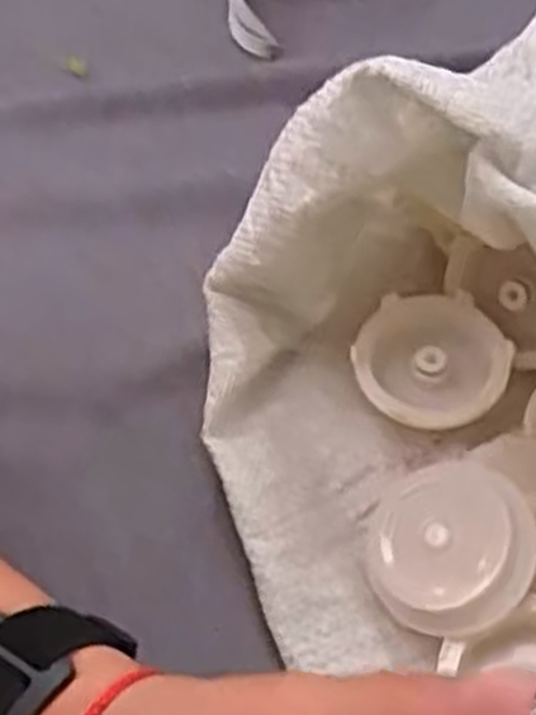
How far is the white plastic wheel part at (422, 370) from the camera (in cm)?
38.7
